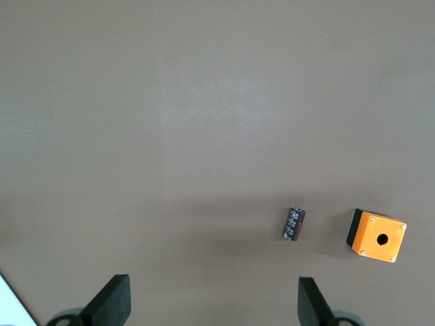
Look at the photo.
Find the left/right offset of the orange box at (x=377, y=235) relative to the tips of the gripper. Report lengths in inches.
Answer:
right: 10.7
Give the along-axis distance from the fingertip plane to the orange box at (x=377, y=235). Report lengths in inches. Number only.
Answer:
13.6
